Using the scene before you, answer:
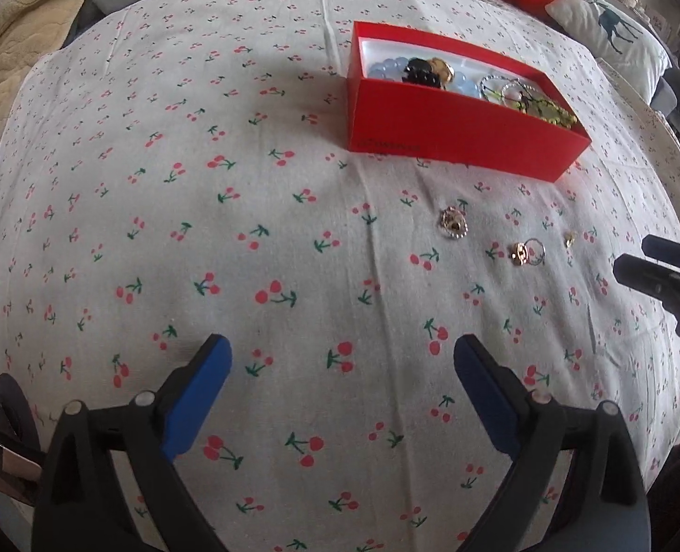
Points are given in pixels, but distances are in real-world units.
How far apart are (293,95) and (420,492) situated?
9.73 inches

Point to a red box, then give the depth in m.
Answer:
[446,127], 0.145 m

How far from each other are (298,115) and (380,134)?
57mm

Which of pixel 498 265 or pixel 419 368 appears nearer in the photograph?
pixel 419 368

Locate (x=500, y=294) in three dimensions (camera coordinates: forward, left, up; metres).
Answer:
(0.140, -0.088, -0.011)

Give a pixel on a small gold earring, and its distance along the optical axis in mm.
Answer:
[570,238], 158 mm

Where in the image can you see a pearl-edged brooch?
(455, 222)

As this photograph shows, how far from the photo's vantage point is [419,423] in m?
0.11

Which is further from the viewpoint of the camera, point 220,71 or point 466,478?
point 220,71

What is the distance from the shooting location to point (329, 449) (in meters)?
0.10

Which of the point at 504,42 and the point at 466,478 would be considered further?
the point at 504,42

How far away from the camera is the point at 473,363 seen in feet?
0.30

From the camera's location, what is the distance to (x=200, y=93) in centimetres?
17.2

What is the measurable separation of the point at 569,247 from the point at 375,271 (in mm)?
148

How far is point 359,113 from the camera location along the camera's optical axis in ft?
0.46

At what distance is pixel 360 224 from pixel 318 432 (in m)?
0.10

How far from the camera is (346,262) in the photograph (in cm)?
13.5

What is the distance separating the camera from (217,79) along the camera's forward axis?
7.03 inches

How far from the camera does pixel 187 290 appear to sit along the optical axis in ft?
0.40

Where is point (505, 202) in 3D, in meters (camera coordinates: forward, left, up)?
(0.162, -0.109, 0.047)
